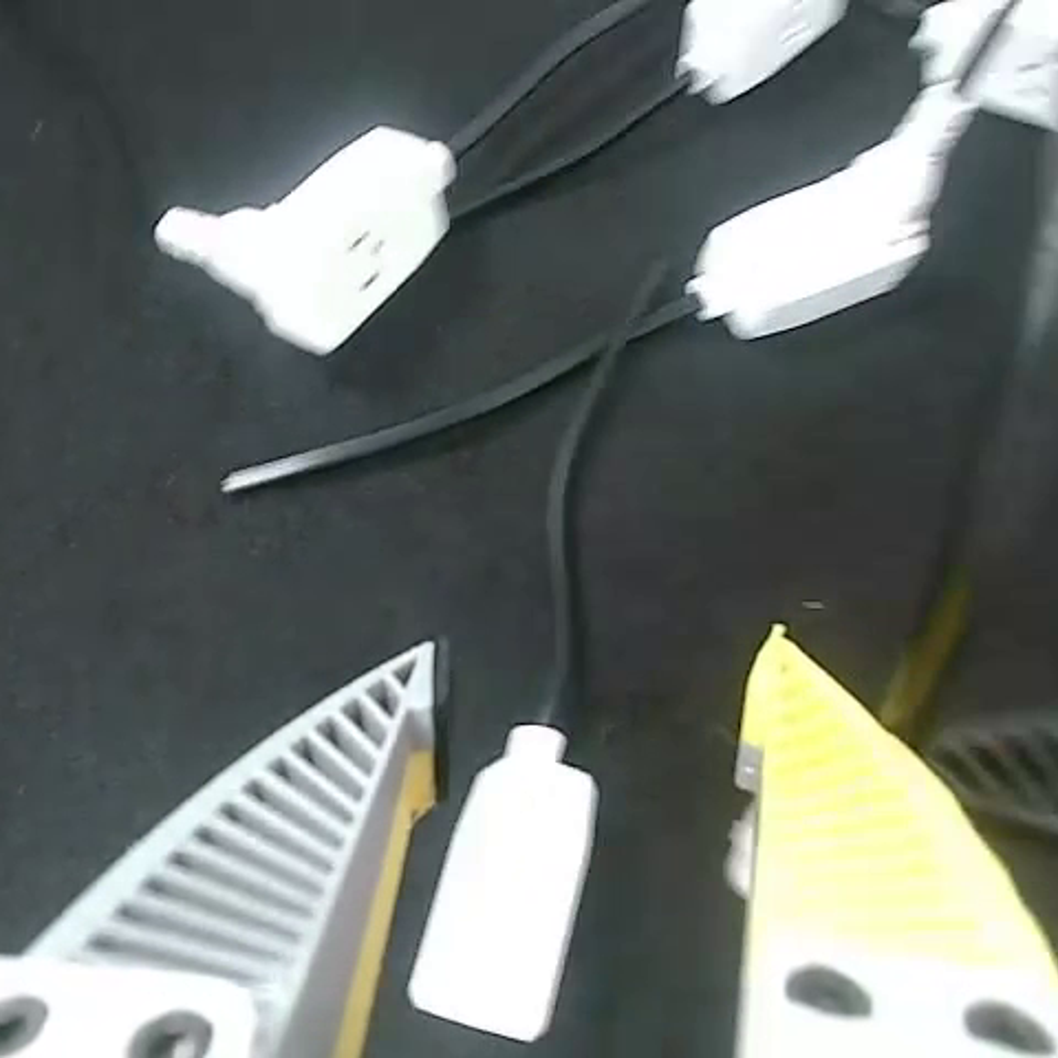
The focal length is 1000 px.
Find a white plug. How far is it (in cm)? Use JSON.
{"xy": [316, 258], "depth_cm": 23.1}
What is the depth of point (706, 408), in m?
0.257
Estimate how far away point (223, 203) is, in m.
0.267
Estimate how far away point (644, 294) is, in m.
0.268
